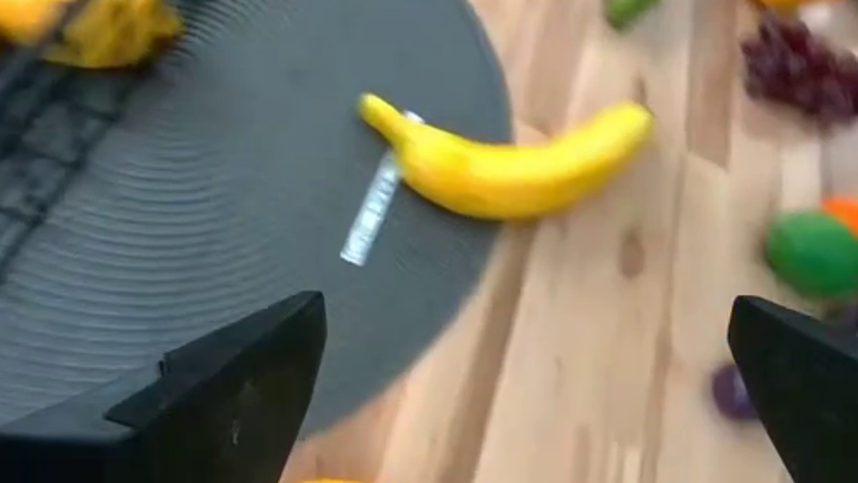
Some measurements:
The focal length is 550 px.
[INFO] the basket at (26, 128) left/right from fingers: 21.7 cm to the left.
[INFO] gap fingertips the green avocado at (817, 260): 31.2 cm.
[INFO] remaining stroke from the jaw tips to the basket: 14.6 cm.
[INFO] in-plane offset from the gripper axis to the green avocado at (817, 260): 19.8 cm to the right / 8.5 cm down.
